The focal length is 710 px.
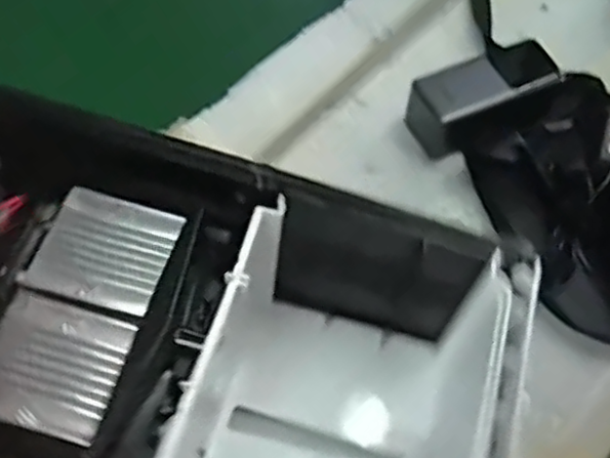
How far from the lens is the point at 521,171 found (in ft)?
1.913

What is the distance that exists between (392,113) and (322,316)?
0.229 metres

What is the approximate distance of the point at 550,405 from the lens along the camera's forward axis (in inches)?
19.98

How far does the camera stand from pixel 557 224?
563mm

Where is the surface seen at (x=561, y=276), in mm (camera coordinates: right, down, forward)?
(205, 38, 550)

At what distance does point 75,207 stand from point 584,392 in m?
0.379

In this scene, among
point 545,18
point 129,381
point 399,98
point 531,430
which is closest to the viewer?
point 129,381

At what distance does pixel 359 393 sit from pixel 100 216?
0.210m

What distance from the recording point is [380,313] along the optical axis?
49.5 cm

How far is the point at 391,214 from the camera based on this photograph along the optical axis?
0.409 metres

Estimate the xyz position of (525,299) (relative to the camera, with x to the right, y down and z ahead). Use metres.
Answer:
(0.125, 0.040, 0.389)

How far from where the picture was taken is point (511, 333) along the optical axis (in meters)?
0.372

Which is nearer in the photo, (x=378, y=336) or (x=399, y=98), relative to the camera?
(x=378, y=336)

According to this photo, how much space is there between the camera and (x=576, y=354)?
0.531 metres

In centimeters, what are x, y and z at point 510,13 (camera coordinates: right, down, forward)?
(23.0, -23.7, 80.8)

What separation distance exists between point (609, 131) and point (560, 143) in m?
0.042

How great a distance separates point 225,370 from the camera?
481mm

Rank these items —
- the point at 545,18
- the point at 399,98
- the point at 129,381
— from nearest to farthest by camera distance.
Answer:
1. the point at 129,381
2. the point at 399,98
3. the point at 545,18

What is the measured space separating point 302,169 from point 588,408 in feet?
0.982

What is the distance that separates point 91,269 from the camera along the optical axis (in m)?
0.408

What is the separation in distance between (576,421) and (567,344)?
6.2 centimetres

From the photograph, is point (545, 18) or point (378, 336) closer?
point (378, 336)
